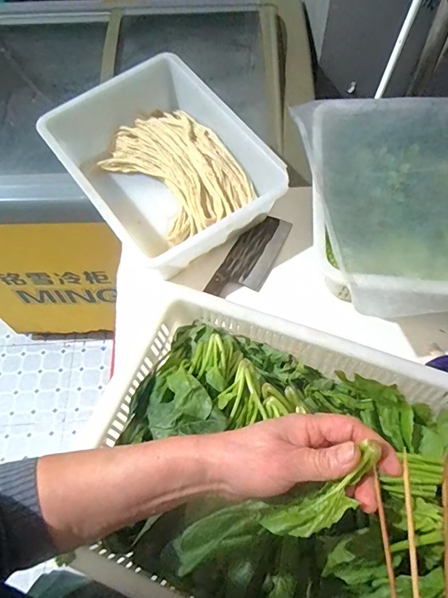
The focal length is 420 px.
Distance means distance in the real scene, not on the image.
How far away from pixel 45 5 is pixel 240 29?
533 mm

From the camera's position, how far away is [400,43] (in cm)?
80.6

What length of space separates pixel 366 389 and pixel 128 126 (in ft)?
2.33

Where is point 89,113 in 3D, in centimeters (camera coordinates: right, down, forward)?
(-27.0, -37.2, 84.2)

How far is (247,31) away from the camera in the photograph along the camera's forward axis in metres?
1.14

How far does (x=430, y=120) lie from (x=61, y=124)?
72.0 cm

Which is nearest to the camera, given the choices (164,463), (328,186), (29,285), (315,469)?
(315,469)

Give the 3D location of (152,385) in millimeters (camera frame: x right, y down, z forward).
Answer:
(-101, 122, 591)

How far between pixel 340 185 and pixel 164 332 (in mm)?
415

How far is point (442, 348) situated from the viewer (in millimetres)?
713

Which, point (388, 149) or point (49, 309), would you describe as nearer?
point (388, 149)

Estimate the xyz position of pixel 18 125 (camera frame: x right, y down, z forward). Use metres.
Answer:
(-0.479, -0.405, 0.979)

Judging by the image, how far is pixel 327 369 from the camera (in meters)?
0.63

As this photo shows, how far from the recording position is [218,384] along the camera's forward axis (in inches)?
22.20

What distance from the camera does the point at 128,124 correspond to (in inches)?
35.43

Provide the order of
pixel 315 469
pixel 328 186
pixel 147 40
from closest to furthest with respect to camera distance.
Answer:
pixel 315 469
pixel 328 186
pixel 147 40

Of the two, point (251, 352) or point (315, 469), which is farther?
point (251, 352)

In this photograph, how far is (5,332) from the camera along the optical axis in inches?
60.53

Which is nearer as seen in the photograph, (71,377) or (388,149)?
(388,149)

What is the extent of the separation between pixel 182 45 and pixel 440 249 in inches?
34.02

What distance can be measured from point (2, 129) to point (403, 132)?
0.90 m

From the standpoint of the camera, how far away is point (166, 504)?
1.143ft

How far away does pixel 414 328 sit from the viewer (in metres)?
0.74
